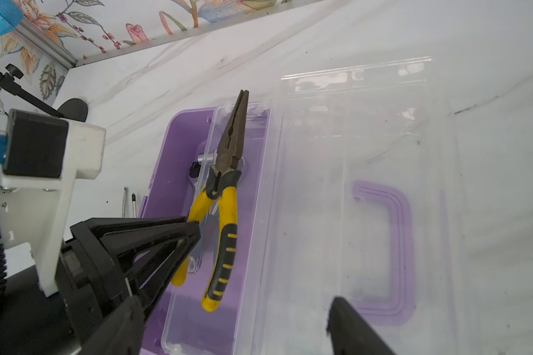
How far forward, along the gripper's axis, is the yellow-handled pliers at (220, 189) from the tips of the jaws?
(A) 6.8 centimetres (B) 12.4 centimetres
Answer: (B) 12.4 centimetres
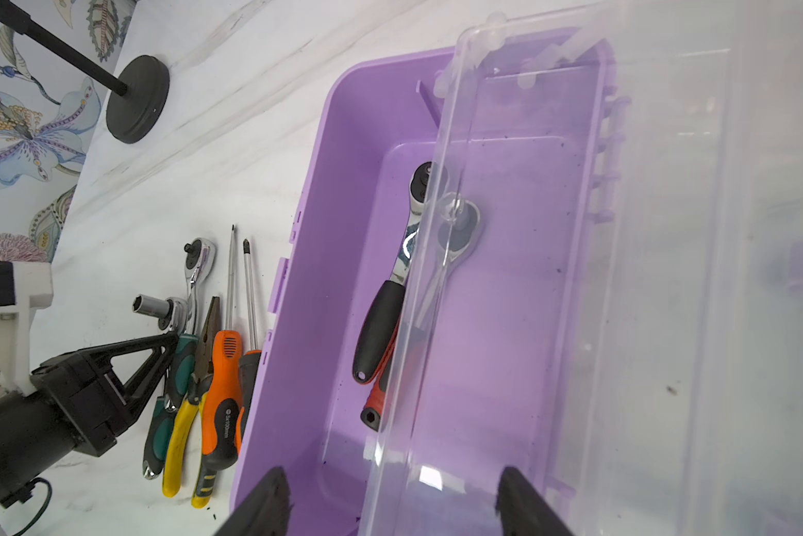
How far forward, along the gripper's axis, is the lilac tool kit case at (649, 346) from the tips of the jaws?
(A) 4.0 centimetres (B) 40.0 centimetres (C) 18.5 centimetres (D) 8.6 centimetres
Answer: (D) 8.6 centimetres
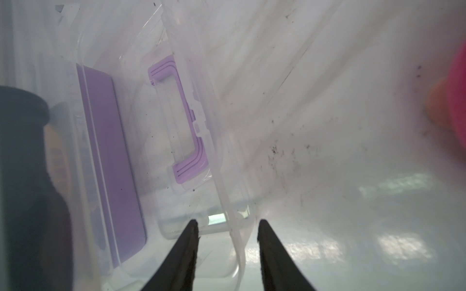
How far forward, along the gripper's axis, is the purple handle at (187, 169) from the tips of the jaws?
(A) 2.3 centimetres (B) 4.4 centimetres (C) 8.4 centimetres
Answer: (C) 8.4 centimetres
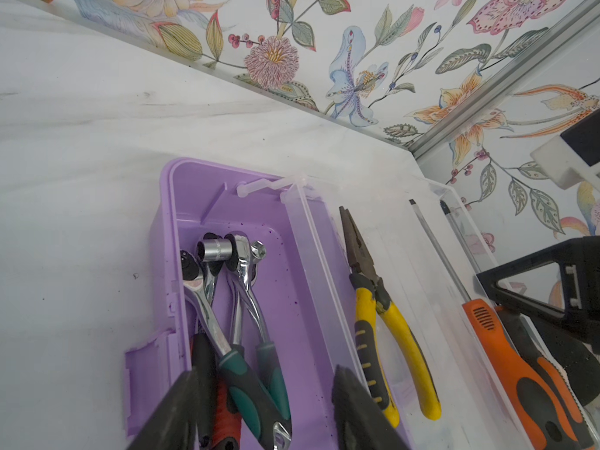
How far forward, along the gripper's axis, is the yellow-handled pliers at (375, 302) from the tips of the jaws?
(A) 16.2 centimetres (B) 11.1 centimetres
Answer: (B) 11.1 centimetres
